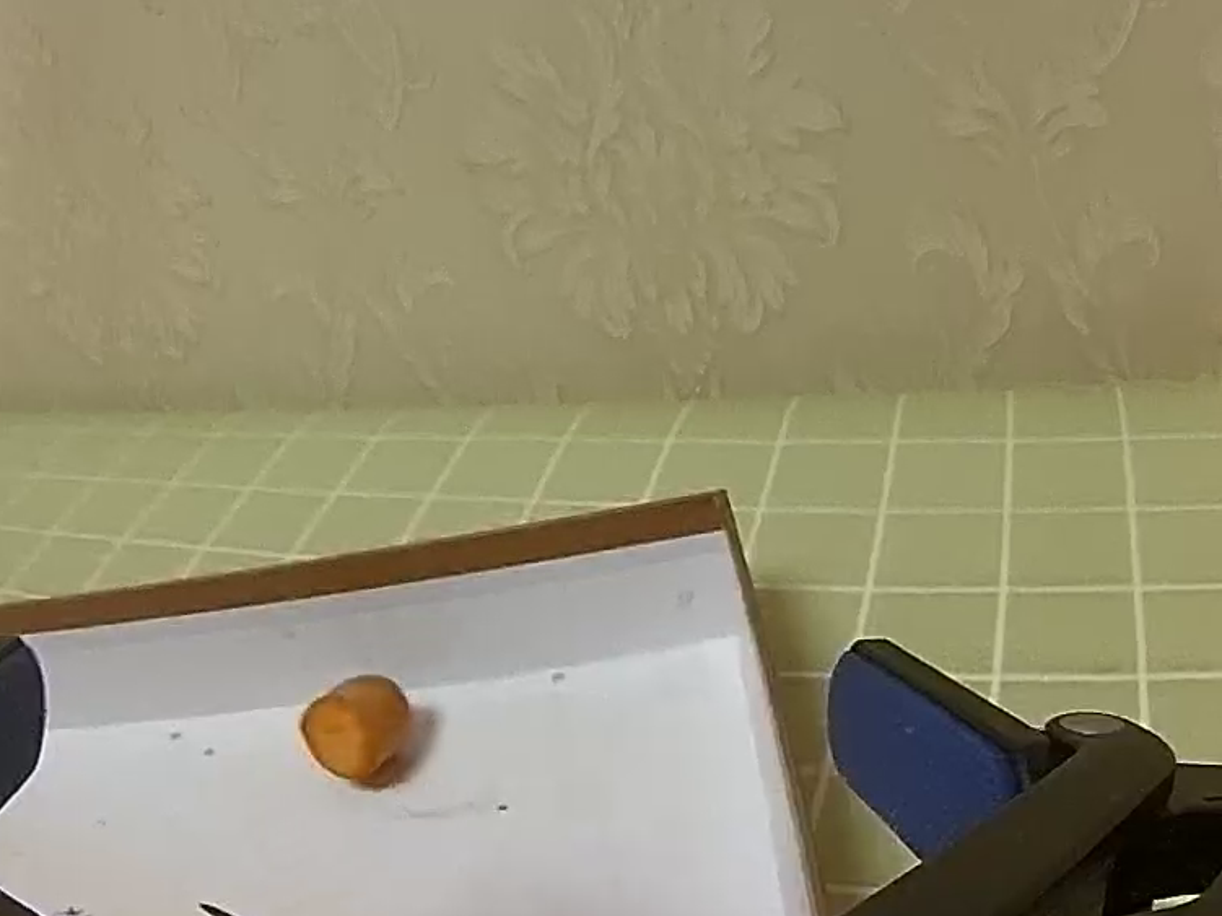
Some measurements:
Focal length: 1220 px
> If air were blown at the box at pixel 280,576 from the outside inward toward the photo's middle, which way would the box at pixel 280,576 be pushed, left or right?
A: right
B: left
A
> Should the operator aim the camera further left or right to frame the small orange fruit at pixel 357,726 in the middle?
A: right
B: left
B
